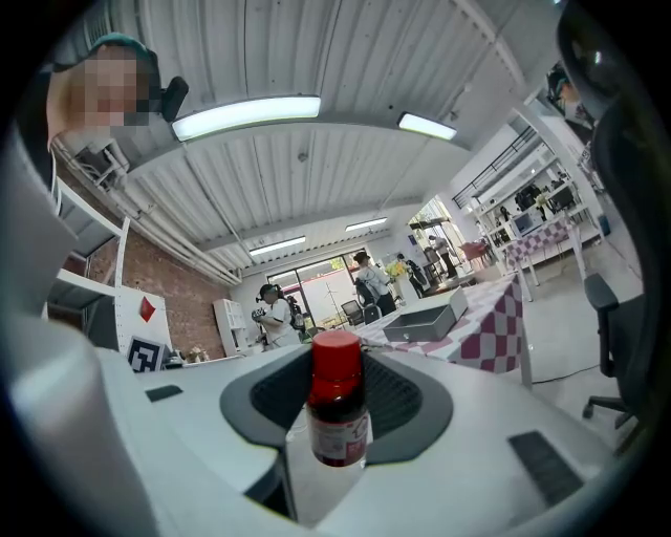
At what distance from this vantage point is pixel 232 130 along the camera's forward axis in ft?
3.533

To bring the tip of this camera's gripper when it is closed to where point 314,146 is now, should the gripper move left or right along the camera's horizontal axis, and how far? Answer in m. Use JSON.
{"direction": "left", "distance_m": 0.289}

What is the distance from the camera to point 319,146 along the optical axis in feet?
6.132

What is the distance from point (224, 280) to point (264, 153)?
3498 millimetres

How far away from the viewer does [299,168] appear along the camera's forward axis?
2106 mm

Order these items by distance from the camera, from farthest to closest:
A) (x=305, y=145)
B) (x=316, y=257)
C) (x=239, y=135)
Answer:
(x=316, y=257) > (x=305, y=145) > (x=239, y=135)

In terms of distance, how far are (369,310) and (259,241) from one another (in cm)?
290.9

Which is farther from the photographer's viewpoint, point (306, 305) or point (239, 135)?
point (306, 305)

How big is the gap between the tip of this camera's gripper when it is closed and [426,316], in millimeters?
595

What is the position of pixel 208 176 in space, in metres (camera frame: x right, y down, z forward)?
(-1.638, -1.123, 1.547)

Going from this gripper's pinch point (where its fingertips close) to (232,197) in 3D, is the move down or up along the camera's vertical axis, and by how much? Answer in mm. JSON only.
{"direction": "up", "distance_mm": 1068}

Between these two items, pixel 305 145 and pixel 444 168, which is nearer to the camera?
pixel 305 145

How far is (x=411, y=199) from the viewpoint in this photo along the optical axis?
13.565 ft

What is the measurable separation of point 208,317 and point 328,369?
375.0cm

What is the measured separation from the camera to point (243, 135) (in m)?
1.184

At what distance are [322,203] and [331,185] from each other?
20.46 inches

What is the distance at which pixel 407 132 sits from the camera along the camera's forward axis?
69.92 inches

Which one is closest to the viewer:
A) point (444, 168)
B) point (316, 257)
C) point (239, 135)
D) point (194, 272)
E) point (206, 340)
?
point (239, 135)

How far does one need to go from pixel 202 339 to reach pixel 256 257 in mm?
2487

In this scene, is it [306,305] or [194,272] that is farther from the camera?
[306,305]

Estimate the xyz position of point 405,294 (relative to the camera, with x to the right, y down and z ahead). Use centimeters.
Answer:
(46.6, 20.2, 100.8)

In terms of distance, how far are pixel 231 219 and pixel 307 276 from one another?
2725mm

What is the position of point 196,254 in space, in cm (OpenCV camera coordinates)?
(-255.6, -18.2, 235.1)

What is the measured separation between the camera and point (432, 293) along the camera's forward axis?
172.23 inches

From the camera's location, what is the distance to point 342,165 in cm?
234.4

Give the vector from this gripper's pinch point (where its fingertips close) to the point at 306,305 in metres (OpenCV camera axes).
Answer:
(-0.845, 1.152, 4.371)

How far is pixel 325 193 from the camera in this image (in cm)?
288.2
